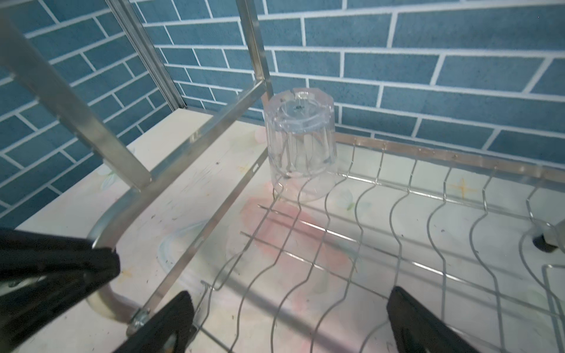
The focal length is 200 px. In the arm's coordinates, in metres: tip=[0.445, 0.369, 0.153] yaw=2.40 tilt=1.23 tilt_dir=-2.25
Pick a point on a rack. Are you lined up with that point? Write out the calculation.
Rack: at (338, 233)
Going straight down, the gripper lands at: (308, 342)
Error right in the picture ≈ 0.048 m
Error up in the picture ≈ 0.105 m
Picture right, in the arm's axes = (cos(yaw), sin(yaw)) = (cos(2.40), sin(2.40)) = (-0.737, 0.675)
Picture up, in the arm's axes = (-sin(yaw), cos(yaw)) = (-0.675, -0.737)
Move = error right · picture right + error up · picture up = 0.048 · (-0.737, 0.675) + 0.105 · (-0.675, -0.737) = (-0.106, -0.045) m
Goal = tip + move = (0.445, 0.369) + (-0.106, -0.045) = (0.339, 0.324) m
Distance to move = √((-0.106)² + (-0.045)²) = 0.115 m
Lined up (within 0.02 m)? 0.115 ≥ 0.02, so no
